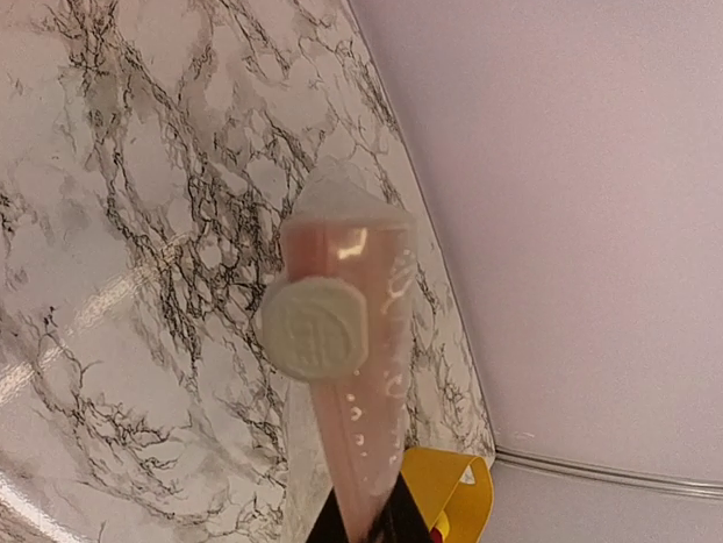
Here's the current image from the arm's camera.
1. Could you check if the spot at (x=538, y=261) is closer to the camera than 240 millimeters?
No
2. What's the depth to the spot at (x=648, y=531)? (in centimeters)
57.3 centimeters
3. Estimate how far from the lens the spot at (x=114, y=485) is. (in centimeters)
24.9 centimeters
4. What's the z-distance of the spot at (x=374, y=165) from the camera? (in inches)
19.7 inches
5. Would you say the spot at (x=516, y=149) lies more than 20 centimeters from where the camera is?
Yes
